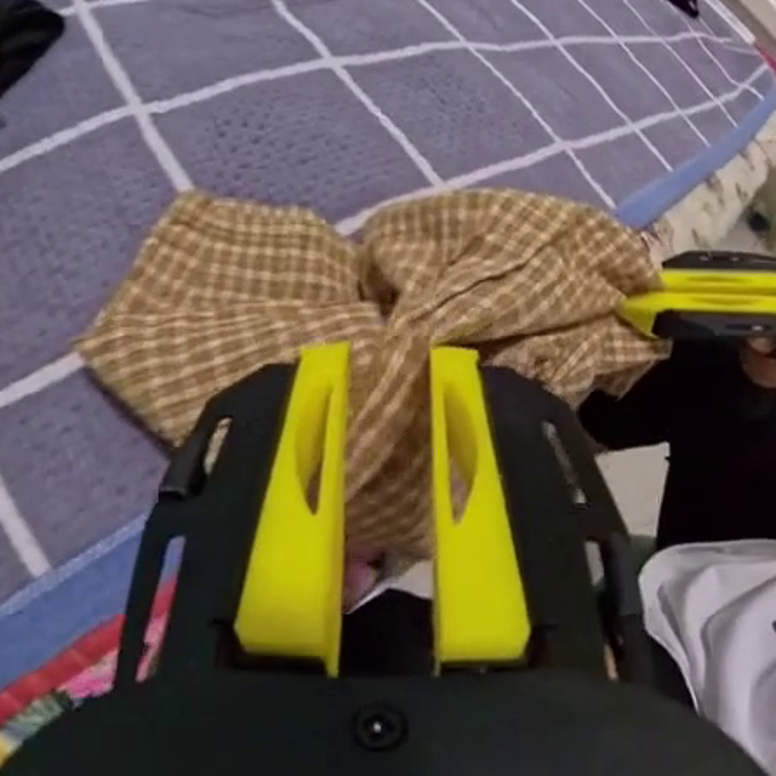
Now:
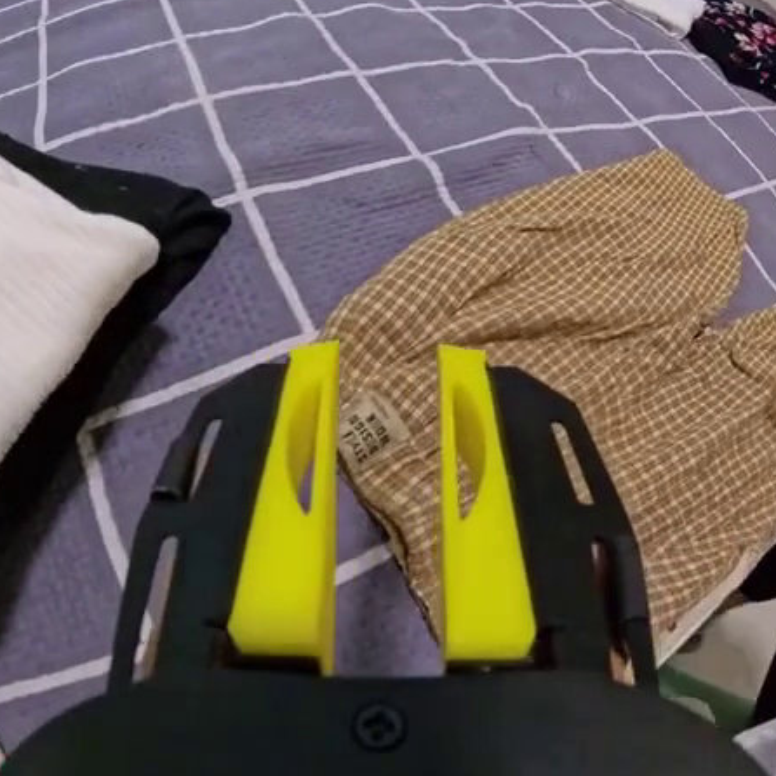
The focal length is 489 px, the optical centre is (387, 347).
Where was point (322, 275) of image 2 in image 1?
[154, 63]
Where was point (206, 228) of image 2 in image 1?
[39, 30]
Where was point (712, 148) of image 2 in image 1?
[560, 3]
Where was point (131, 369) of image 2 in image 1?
out of view
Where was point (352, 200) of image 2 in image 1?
[186, 9]
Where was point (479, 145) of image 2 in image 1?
out of view
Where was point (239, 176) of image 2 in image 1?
out of view
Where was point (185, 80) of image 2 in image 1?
out of view
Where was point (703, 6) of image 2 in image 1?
out of view
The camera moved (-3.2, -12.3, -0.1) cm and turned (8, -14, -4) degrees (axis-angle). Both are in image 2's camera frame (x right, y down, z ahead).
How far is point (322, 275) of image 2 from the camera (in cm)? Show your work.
Same point in image 1: (154, 63)
Lens distortion: too large to triangulate
Depth by eye ≈ 37.4 cm
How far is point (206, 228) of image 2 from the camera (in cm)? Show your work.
Same point in image 1: (39, 30)
Lens distortion: too large to triangulate
Depth by eye ≈ 36.0 cm
